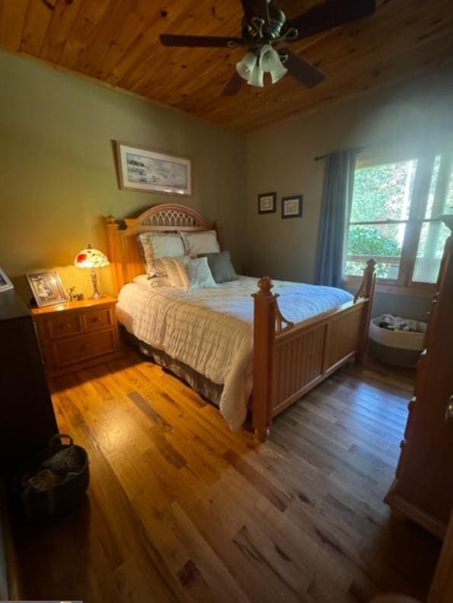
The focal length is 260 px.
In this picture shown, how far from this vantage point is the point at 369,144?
9.16ft

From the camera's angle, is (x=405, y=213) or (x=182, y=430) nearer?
(x=182, y=430)

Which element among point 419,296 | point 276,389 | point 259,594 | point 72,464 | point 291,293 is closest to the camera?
point 259,594

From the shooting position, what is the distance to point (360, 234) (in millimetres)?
3085

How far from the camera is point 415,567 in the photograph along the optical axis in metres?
1.02

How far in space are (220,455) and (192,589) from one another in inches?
24.3

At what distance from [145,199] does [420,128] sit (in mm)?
2904

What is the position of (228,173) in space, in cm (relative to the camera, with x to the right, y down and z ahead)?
(3, -186, 389)

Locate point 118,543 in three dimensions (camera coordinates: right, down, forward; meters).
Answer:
(-0.47, 1.05, 1.13)

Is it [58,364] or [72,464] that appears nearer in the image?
[72,464]

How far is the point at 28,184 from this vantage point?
7.88ft

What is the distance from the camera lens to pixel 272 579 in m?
1.00

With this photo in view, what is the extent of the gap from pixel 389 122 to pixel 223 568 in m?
3.69

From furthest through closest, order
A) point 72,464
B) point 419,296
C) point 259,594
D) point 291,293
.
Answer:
point 419,296 > point 291,293 > point 72,464 > point 259,594

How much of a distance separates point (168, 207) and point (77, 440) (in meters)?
2.58

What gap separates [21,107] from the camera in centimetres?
229

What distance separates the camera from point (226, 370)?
5.52 feet

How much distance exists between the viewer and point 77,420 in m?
1.88

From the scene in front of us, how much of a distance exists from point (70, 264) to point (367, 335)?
3.12 meters

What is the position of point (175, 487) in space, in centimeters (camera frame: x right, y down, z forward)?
(-27, 99, 137)

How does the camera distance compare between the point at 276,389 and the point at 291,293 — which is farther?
the point at 291,293

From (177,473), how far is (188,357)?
0.74 meters

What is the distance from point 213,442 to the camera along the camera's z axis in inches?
65.6
